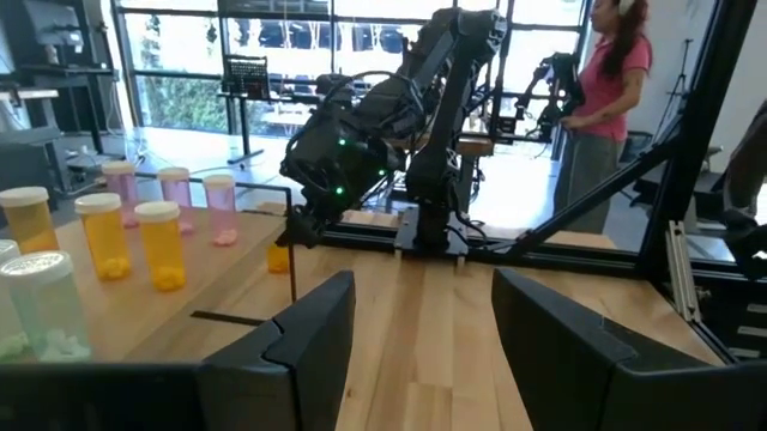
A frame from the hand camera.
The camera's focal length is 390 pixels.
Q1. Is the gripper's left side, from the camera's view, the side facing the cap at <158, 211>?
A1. yes

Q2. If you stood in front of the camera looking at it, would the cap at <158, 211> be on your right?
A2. yes

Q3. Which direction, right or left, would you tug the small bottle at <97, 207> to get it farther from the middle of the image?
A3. left

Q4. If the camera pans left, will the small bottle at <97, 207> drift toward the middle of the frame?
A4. yes

